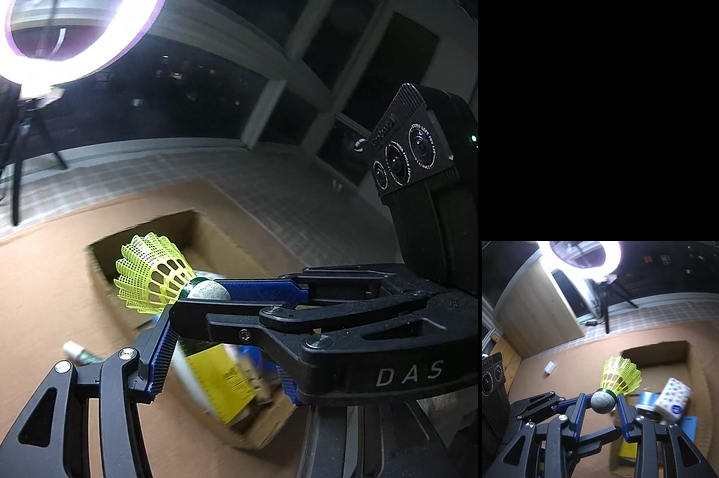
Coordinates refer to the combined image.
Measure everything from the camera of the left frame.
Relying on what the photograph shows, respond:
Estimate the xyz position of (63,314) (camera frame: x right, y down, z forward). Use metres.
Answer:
(-0.196, 0.083, 0.187)

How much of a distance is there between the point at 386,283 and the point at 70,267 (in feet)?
1.057

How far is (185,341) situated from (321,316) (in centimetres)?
17.6

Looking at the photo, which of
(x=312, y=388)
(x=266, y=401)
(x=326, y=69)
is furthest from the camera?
(x=326, y=69)

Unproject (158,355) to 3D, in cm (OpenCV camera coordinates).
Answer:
(-3.0, 4.4, 7.3)

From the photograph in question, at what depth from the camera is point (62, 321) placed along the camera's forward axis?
0.593 ft

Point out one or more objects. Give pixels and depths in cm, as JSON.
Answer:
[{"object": "tube", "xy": [77, 351], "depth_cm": 15.9}, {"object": "box", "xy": [208, 235], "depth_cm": 31.9}, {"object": "shuttlecock", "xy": [152, 276], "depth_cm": 13.0}, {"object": "yellow pack", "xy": [222, 382], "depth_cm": 18.4}]

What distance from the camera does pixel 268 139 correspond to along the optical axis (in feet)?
3.459

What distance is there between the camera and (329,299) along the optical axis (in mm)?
122

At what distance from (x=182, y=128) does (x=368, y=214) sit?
0.974 metres

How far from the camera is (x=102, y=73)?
0.320m

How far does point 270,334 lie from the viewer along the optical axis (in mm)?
68

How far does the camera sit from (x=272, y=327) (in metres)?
0.070

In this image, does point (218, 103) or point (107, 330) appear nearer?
point (107, 330)

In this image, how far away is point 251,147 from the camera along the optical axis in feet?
2.951

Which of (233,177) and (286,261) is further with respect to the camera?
(233,177)

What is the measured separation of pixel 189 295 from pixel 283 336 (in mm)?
59

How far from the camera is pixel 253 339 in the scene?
7.7 centimetres
